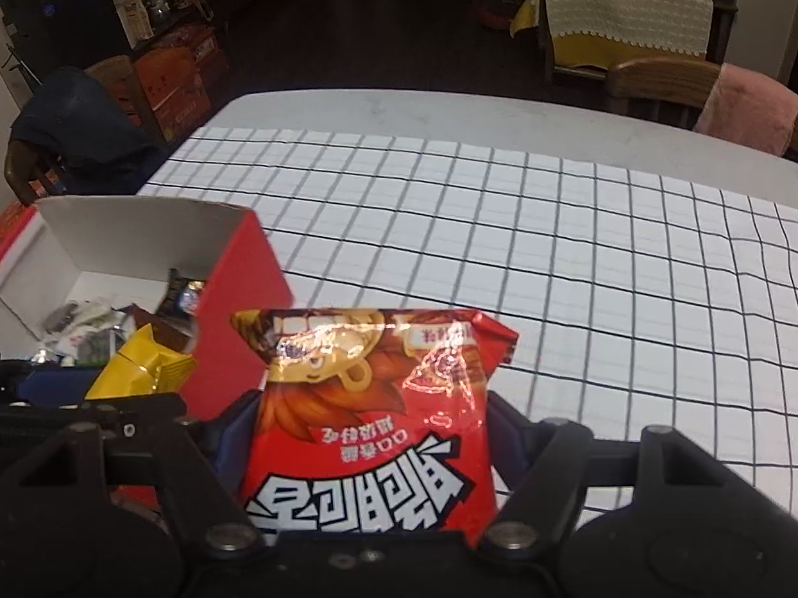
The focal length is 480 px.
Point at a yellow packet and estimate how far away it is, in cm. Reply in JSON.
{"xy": [143, 367], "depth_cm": 19.5}
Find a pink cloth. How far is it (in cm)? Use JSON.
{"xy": [752, 109], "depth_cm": 53.3}
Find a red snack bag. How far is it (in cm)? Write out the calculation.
Position in the image: (371, 428)
Endpoints: (258, 416), (485, 425)
Span in pixels = √((485 − 258)² + (425 − 416)²) = 227 px
Physical span ≈ 6.0 cm
Depth = focal length × physical span ÷ span in pixels = 480 × 6.0 ÷ 227 = 12.7 cm
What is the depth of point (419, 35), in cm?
234.2
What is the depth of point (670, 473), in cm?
7.5
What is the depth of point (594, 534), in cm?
5.3
